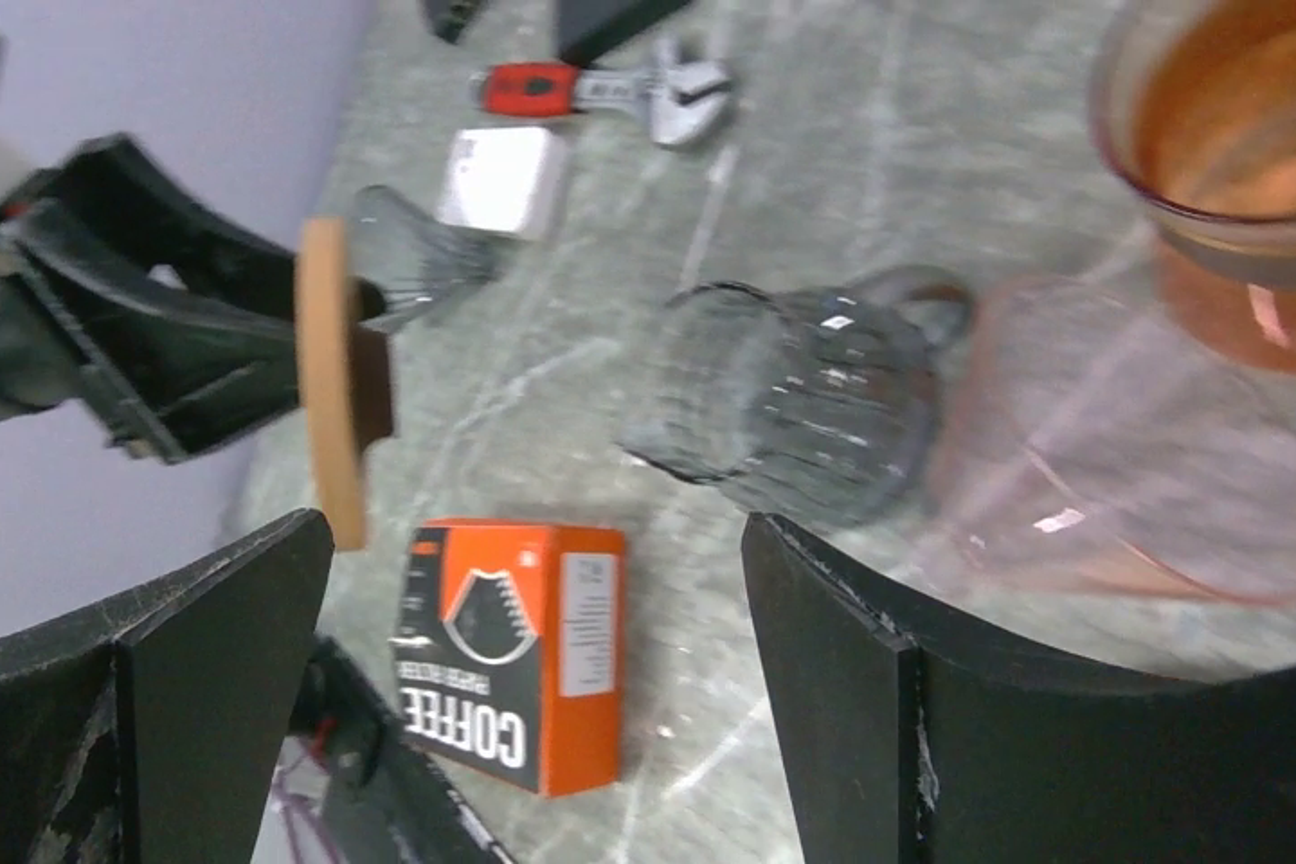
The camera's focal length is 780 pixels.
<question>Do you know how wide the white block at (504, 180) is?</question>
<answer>7.1 cm</answer>
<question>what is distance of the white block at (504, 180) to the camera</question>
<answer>52.4 cm</answer>
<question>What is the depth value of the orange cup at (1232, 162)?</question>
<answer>26.1 cm</answer>
